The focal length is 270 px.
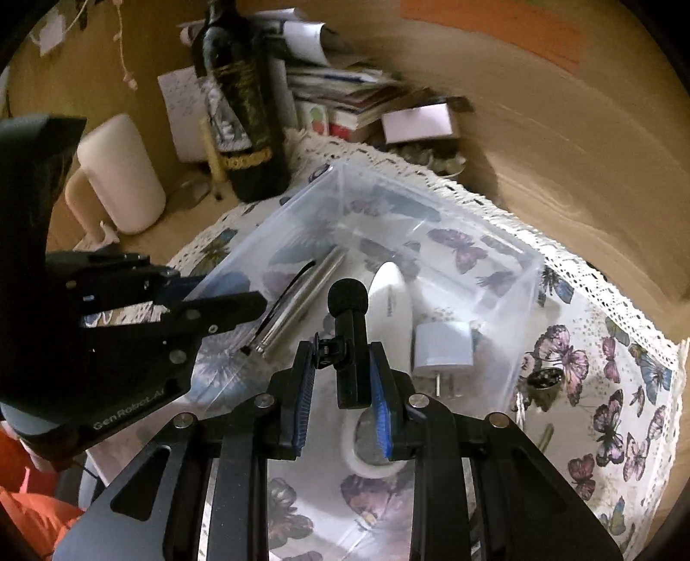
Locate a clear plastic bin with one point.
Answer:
[431,211]

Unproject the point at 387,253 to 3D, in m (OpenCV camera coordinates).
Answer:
(0.042, -0.028, 0.226)

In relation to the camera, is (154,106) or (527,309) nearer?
(527,309)

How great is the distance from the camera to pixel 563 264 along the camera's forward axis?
0.673ft

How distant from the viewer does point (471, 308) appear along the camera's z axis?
19.9 centimetres

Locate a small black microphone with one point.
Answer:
(349, 328)

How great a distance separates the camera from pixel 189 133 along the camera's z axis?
28.5 centimetres

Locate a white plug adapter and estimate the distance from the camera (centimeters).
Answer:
[443, 349], 14.6 centimeters

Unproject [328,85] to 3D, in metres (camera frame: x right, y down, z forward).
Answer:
(-0.009, -0.188, 0.198)

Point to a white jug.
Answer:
(120,172)

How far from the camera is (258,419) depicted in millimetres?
69

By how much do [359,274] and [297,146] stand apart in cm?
17.1

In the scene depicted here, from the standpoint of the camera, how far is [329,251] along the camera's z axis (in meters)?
0.230

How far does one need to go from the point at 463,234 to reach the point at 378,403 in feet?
0.424

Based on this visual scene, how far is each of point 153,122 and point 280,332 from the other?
1.094 feet

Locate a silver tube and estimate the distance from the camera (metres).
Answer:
[301, 302], 0.192 metres

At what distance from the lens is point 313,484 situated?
5.19 inches

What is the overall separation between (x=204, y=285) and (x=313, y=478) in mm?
132

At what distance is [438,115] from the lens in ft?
0.675

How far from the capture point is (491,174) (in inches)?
10.76

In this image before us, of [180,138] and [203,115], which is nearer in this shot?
[203,115]
